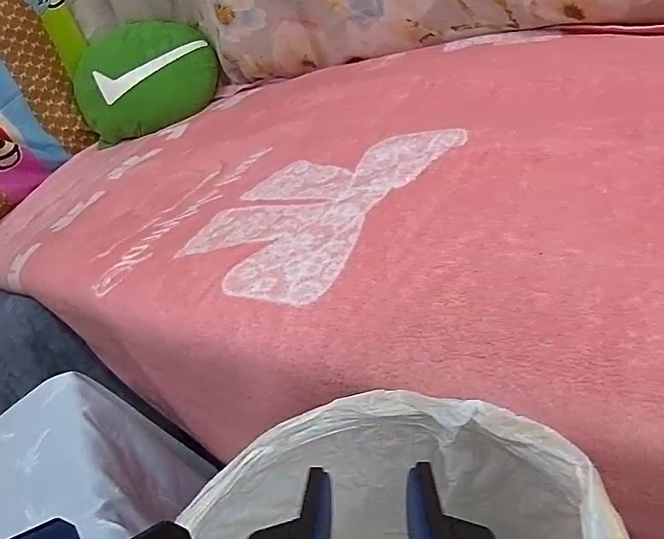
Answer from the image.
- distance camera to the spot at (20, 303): 802 mm
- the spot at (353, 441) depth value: 300 mm
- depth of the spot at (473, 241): 363 mm
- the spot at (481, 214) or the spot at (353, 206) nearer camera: the spot at (481, 214)
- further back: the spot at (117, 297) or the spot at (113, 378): the spot at (113, 378)
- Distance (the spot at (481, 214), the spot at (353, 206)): 123 mm
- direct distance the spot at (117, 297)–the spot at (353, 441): 326 mm
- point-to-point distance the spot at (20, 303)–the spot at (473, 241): 770 mm
